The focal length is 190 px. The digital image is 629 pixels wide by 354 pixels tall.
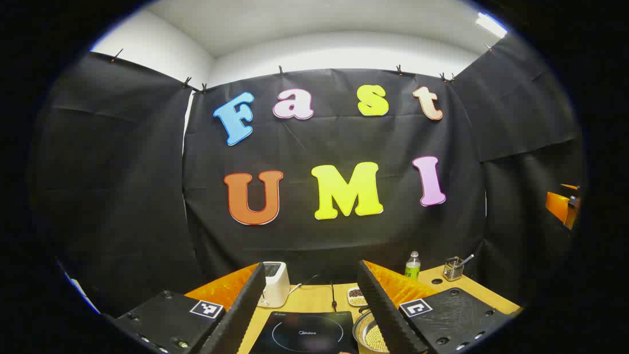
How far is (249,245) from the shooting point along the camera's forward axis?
0.811 meters

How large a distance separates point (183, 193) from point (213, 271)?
52.2 centimetres

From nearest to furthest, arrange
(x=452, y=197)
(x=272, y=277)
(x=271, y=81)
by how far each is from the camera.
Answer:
(x=272, y=277) < (x=452, y=197) < (x=271, y=81)

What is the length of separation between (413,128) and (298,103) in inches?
25.46

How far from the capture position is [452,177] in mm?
801

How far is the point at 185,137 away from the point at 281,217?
2.594 feet

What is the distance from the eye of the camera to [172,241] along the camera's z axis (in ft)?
2.133

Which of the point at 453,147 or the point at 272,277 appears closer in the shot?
the point at 272,277

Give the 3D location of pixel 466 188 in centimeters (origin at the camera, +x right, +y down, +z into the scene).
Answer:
(83.8, 5.7, 75.7)

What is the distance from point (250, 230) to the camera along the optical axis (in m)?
0.822

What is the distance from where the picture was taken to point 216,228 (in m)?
0.822

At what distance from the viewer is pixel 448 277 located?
1.571ft

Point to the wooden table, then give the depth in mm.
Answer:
[316, 300], 555 mm

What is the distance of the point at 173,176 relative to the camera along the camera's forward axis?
2.458 feet

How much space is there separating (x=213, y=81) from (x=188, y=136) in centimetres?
64.1

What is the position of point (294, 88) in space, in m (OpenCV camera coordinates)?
(-0.113, -0.586, 0.946)

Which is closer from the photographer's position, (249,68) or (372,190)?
(372,190)

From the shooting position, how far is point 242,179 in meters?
0.864

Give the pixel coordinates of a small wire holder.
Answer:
(453, 268)
